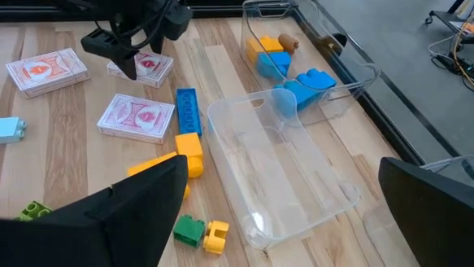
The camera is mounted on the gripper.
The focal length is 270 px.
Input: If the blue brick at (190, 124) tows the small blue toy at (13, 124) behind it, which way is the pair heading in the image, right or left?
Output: right
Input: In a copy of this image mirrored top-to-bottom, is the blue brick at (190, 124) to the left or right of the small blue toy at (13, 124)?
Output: right
